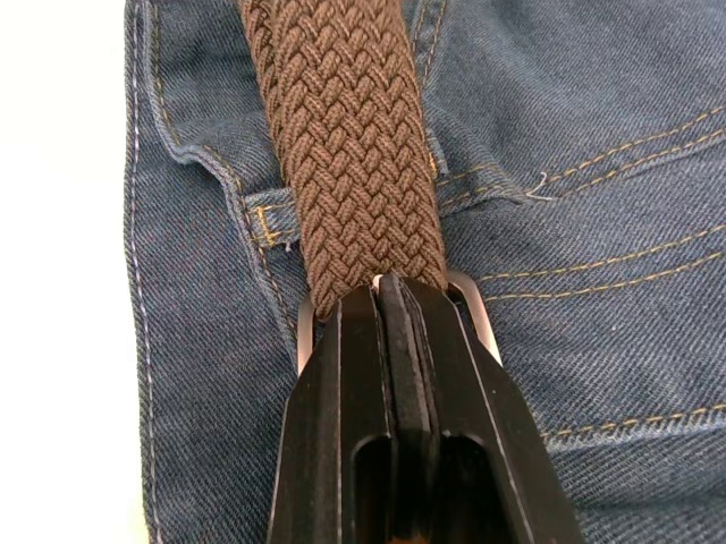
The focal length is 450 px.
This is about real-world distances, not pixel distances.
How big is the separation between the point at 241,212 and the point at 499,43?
0.101m

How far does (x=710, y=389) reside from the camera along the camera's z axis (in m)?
0.084

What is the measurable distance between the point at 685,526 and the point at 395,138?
0.298ft

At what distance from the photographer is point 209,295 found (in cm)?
10.8

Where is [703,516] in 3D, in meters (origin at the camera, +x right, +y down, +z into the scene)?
(0.060, 0.044, 0.078)

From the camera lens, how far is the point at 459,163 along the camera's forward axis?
0.386 ft

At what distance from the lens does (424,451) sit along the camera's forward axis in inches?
2.28

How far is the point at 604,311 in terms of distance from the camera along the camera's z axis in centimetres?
9.7

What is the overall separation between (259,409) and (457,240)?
0.199ft

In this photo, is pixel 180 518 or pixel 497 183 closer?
pixel 180 518

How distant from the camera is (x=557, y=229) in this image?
4.25 inches

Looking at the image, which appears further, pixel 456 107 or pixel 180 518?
pixel 456 107

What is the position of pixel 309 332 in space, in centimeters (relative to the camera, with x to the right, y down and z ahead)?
(-1.1, 1.3, 9.2)

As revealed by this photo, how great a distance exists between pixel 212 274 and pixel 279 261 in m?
0.017

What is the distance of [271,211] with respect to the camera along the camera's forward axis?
0.109 m

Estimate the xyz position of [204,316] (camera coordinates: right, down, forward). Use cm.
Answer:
(-3.7, 1.1, 10.5)

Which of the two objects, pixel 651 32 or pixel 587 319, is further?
pixel 651 32

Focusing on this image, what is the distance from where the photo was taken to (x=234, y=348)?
101 millimetres

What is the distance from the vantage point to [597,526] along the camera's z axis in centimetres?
8.0

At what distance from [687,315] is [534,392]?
1.49 inches

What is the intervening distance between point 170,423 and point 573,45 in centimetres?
15.7
